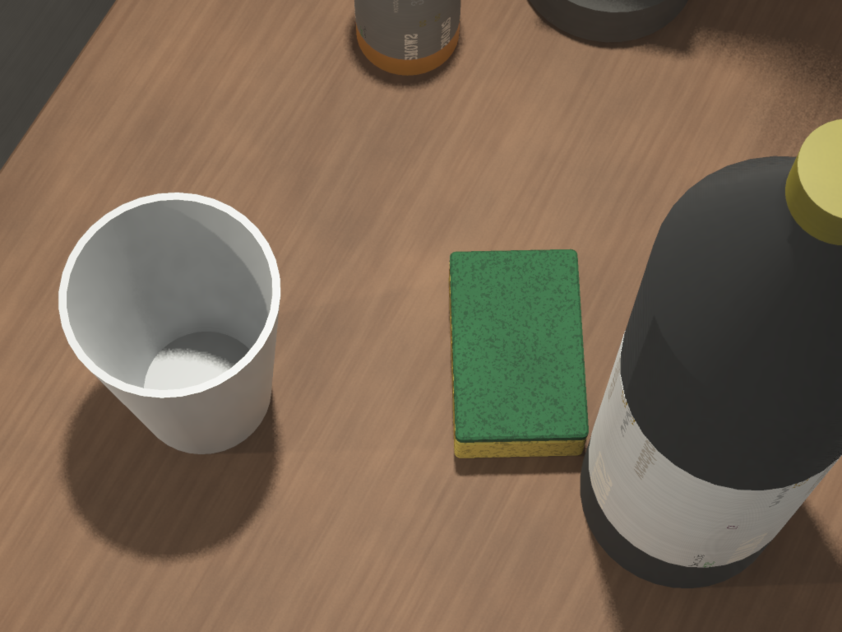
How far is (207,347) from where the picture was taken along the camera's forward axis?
2.452 feet

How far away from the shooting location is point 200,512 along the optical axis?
72.4 centimetres

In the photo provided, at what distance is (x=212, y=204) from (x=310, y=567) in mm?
168

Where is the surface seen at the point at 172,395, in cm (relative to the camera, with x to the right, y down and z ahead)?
(-9.3, 3.0, 62.2)

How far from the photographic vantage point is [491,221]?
77.5 cm

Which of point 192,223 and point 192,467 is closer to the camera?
point 192,223

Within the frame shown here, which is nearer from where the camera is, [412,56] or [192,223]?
[192,223]

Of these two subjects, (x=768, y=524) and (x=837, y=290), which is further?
(x=768, y=524)

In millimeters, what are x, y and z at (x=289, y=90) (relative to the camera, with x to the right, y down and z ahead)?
(-63, -108, 800)

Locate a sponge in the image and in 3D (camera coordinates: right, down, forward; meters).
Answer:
[517,354], at (0.042, 0.017, 0.719)

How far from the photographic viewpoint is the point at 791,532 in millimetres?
721

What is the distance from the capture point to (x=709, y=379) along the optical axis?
0.498 metres

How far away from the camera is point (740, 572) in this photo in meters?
0.713

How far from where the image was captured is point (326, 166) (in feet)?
2.576

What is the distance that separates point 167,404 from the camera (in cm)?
63.3

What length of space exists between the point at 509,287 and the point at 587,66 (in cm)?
13.8

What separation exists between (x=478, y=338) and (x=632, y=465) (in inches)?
5.26
